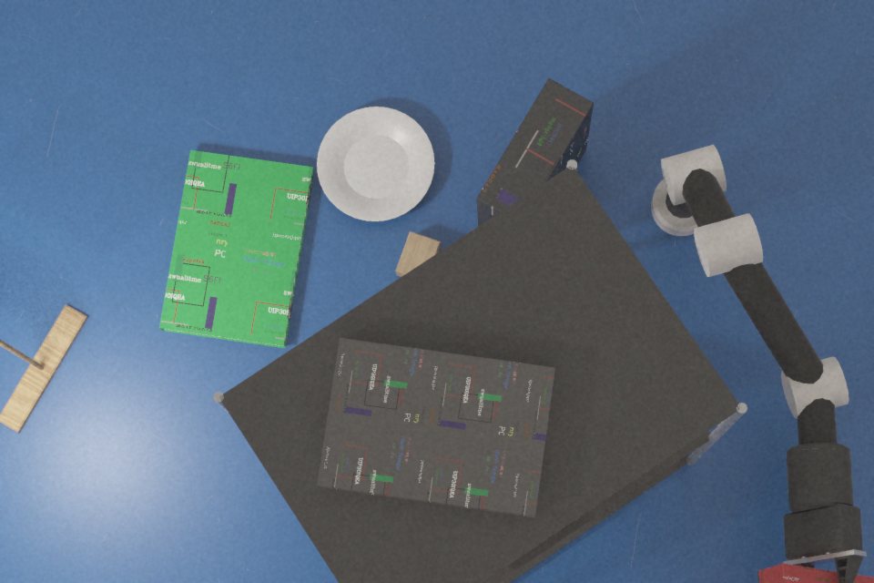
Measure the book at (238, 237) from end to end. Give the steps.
Real size ~ 22.2 cm
Opposite edges: (222, 338), (251, 158)
Apparent size = sqrt((251 - 222)**2 + (338 - 158)**2) = 182 px
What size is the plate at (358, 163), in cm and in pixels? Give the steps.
Real size ~ 14.1 cm
Opposite edges: (317, 163), (433, 163)
Apparent size = 433 - 317 = 116 px
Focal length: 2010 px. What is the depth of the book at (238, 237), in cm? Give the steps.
Depth = focal length * real size / apparent size = 2010 * 22.2 / 182 = 245.2 cm
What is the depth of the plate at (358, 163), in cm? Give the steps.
Depth = focal length * real size / apparent size = 2010 * 14.1 / 116 = 244.3 cm
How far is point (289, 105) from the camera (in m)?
2.463
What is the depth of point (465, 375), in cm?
184.6
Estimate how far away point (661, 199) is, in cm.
239.1
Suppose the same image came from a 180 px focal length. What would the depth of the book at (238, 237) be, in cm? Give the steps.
Depth = focal length * real size / apparent size = 180 * 22.2 / 182 = 22.0 cm
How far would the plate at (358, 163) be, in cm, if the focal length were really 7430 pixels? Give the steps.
Depth = focal length * real size / apparent size = 7430 * 14.1 / 116 = 903.1 cm
